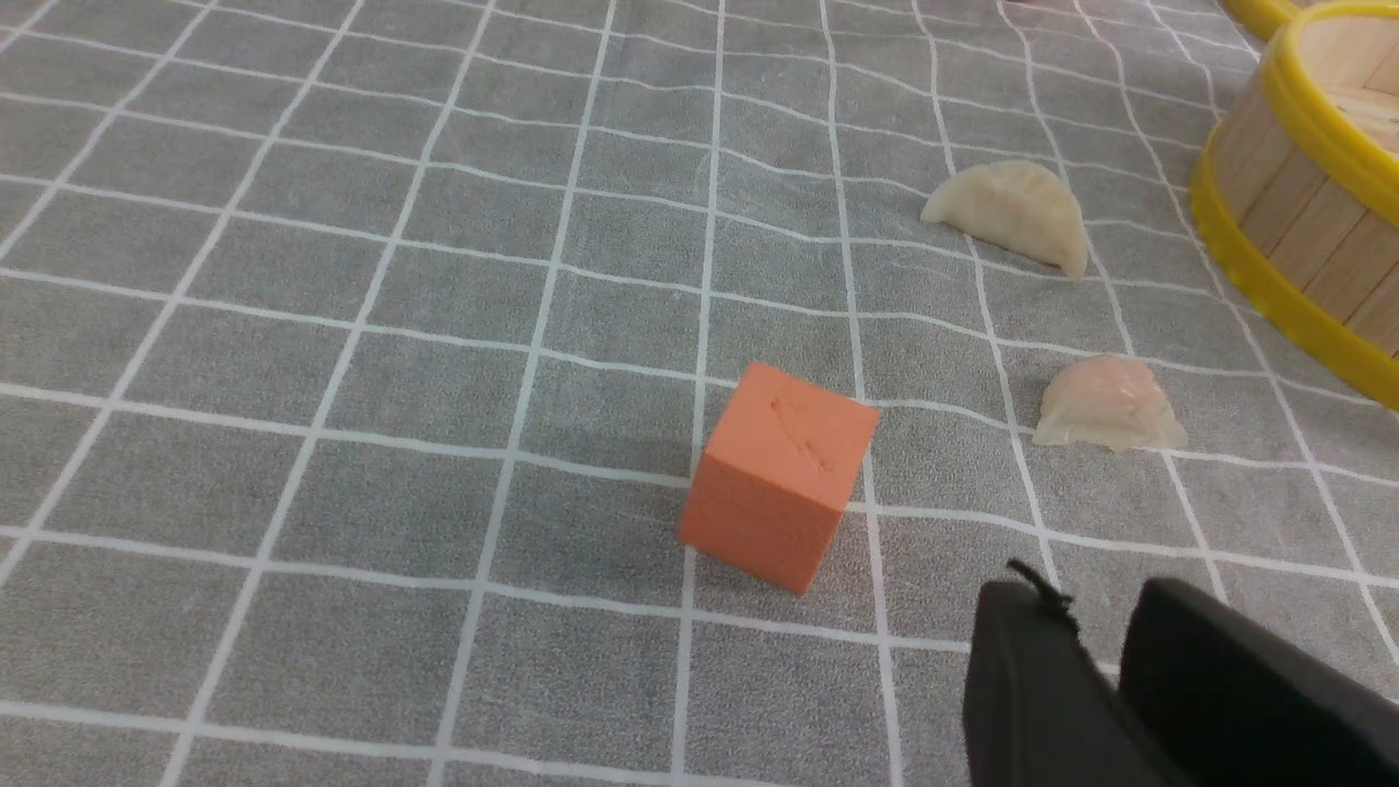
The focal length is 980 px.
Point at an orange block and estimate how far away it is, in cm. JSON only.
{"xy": [779, 488], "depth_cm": 22.1}
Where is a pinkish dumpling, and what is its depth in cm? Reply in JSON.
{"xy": [1106, 406], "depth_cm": 31.0}
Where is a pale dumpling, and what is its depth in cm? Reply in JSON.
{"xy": [1012, 212], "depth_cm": 35.9}
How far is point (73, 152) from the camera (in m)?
0.30
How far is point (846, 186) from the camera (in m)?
0.37
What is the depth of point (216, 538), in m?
0.23
